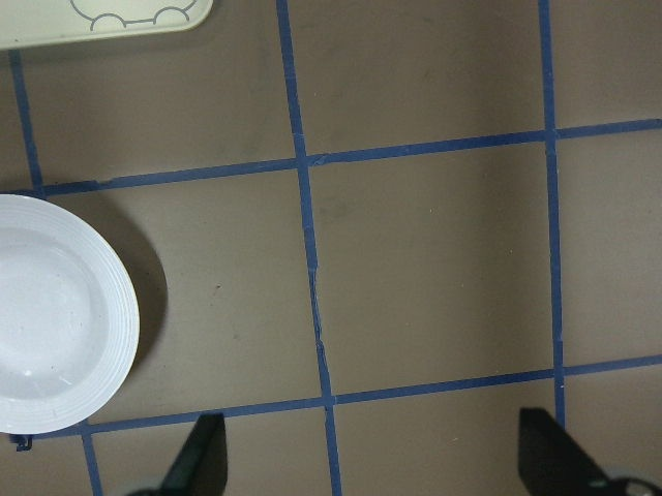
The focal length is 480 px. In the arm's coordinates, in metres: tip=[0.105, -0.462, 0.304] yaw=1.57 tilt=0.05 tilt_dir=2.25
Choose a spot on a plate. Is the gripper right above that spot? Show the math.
Plate: pixel (69, 330)
Going straight down, the gripper lands at: (334, 281)
Error right in the picture ≈ -0.256 m
Error up in the picture ≈ -0.038 m
Picture right, in the arm's axes = (cos(yaw), sin(yaw)) = (cos(1.57), sin(1.57)) = (0.001, 1.000)
Picture up, in the arm's axes = (-sin(yaw), cos(yaw)) = (-1.000, 0.001)
Move = error right * picture right + error up * picture up = -0.256 * (0.001, 1.000) + (-0.038) * (-1.000, 0.001) = (0.038, -0.256) m
Goal = tip + move = (0.105, -0.462) + (0.038, -0.256) = (0.143, -0.718) m
Length of the move = sqrt(0.038^2 + (-0.256)^2) = 0.259 m
Lined up (within 0.02 m)? 0.259 >= 0.02, so no
